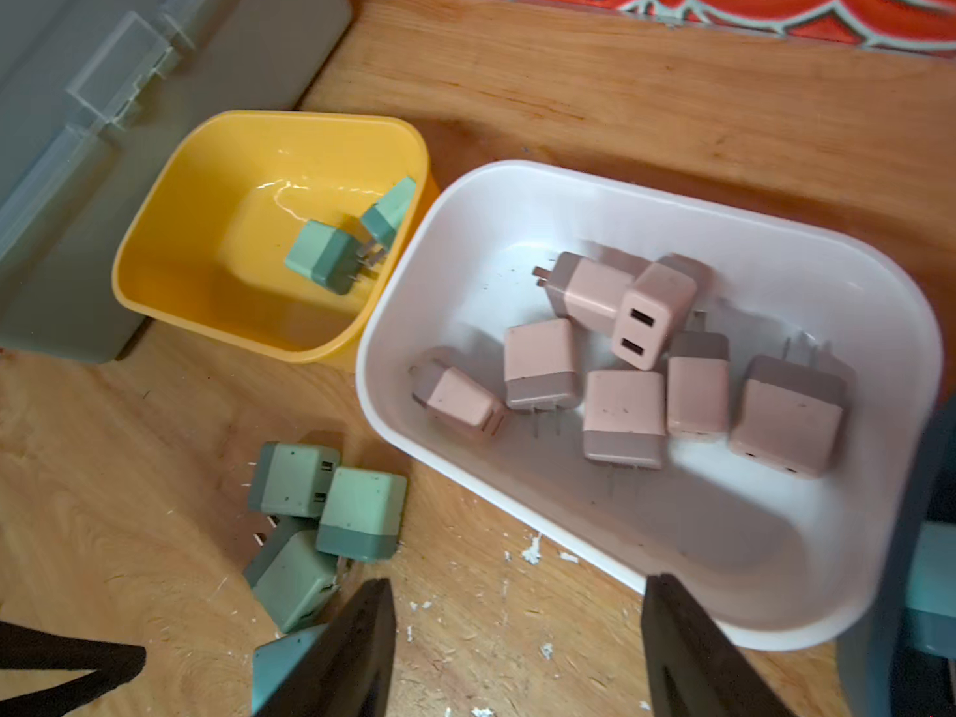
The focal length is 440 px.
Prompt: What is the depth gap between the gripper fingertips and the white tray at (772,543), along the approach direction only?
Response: about 9.1 centimeters

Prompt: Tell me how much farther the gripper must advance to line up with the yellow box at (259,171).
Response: about 34.9 centimeters

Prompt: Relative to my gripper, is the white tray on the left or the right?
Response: right

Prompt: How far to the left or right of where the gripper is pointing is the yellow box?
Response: 23.2 centimeters left

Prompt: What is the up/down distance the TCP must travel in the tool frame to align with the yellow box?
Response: 4.6 centimeters up

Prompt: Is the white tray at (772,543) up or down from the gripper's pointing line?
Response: down

